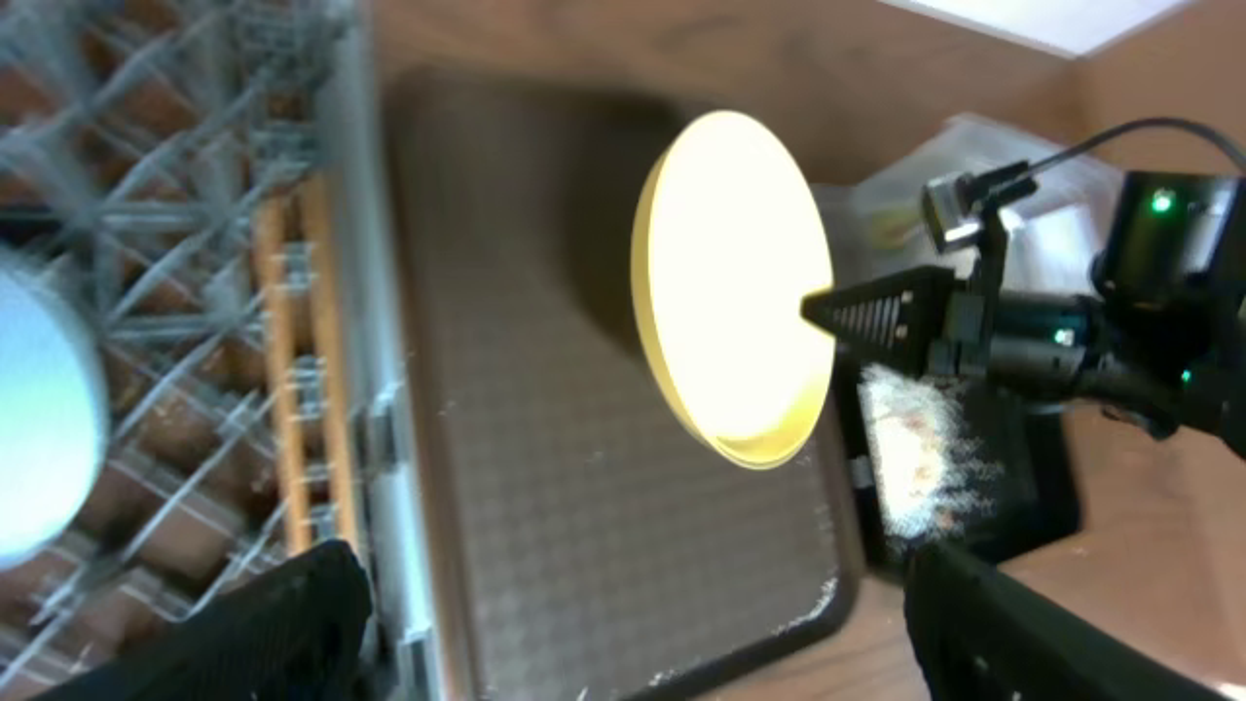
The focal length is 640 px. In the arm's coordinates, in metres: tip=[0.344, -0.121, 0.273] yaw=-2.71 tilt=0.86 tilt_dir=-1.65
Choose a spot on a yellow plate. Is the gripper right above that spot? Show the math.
Yellow plate: at (729, 240)
Where the gripper would land: (394, 540)
Error right in the picture ≈ 0.161 m
Error up in the picture ≈ 0.160 m
Picture right, in the arm's axes = (cos(yaw), sin(yaw)) = (cos(-2.71), sin(-2.71)) = (-0.908, -0.418)
Picture up, in the arm's axes = (-sin(yaw), cos(yaw)) = (0.418, -0.908)
Move = error right × picture right + error up × picture up = 0.161 × (-0.908, -0.418) + 0.160 × (0.418, -0.908) = (-0.079, -0.213) m
New position = tip + move = (0.344, -0.121) + (-0.079, -0.213) = (0.265, -0.334) m
Length of the move = √((-0.079)² + (-0.213)²) = 0.227 m
Lined up (within 0.02 m)? 0.227 ≥ 0.02, so no
